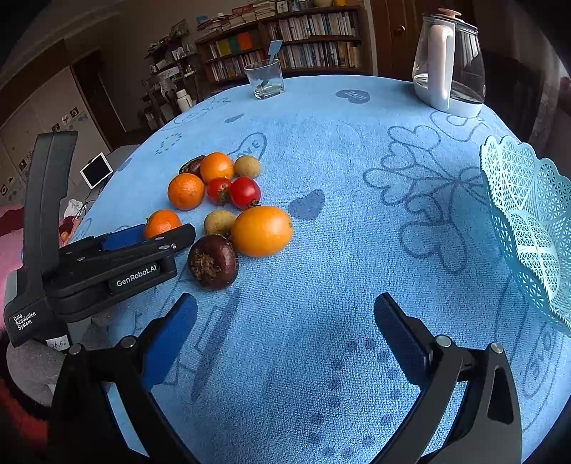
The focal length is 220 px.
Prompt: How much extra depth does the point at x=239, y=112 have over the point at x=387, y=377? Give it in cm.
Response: about 25.2 centimeters

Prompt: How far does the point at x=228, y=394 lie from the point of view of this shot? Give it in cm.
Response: about 10.5 centimeters

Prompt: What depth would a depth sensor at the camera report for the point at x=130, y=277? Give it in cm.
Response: about 10.0 centimeters

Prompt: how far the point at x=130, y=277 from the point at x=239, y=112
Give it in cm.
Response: about 34.8 centimeters

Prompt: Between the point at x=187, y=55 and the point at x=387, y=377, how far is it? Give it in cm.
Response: about 300.2 centimeters

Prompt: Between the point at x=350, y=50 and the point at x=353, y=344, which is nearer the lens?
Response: the point at x=353, y=344

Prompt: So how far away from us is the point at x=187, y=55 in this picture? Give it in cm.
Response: about 177.0 centimeters

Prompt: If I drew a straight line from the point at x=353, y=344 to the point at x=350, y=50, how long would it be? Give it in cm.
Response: about 177.1 centimeters

